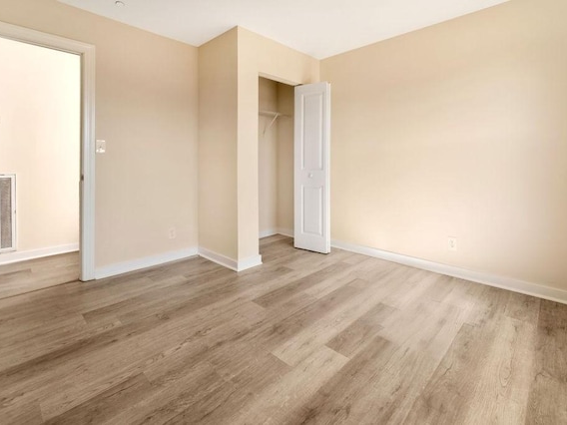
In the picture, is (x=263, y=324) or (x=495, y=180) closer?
(x=263, y=324)

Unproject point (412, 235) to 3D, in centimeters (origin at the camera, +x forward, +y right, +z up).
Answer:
(323, 145, -26)

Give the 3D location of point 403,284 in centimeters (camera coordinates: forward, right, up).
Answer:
(274, 114, -69)

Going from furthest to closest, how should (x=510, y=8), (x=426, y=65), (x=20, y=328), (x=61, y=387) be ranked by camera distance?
(x=426, y=65) > (x=510, y=8) > (x=20, y=328) > (x=61, y=387)

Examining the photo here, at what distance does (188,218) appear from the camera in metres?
3.61

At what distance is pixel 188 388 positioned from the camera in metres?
1.46

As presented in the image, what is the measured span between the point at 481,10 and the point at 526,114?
3.47 ft

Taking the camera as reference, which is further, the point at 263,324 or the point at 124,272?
the point at 124,272

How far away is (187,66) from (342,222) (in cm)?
272

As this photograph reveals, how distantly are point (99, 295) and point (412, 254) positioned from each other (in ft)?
10.3

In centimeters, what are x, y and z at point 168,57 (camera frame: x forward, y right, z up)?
(328, -128, 173)

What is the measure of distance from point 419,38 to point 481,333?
2.86 m

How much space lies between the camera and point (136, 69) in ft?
9.99

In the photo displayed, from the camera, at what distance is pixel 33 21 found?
96.3 inches

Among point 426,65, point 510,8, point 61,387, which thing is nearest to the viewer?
point 61,387

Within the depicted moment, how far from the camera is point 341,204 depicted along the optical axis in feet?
12.8

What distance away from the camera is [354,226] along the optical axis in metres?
3.77

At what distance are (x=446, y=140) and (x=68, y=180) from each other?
14.8 feet

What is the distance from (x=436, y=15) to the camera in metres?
2.75

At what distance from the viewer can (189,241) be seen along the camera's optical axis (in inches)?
143

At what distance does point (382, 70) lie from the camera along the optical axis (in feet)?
10.9

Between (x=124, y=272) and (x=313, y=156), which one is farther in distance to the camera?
(x=313, y=156)

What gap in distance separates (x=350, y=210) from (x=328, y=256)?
2.27 ft
